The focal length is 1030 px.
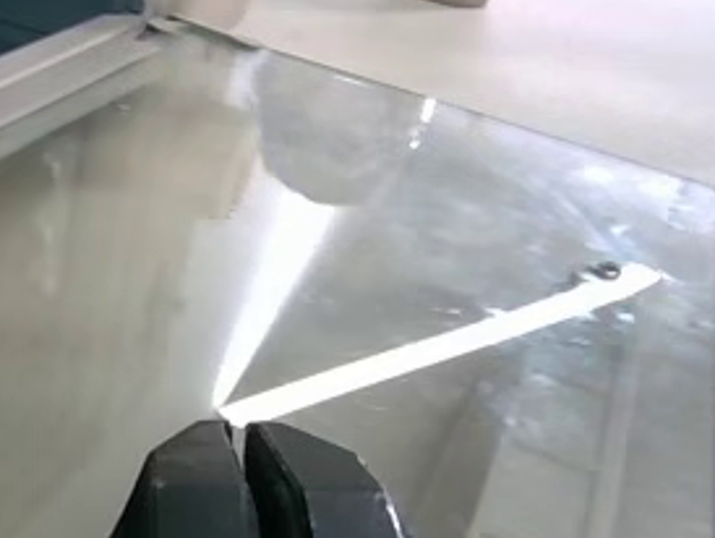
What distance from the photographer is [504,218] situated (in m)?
0.300

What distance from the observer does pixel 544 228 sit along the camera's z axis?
0.988 ft

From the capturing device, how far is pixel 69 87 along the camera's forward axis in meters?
0.261

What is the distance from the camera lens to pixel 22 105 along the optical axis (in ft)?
0.738
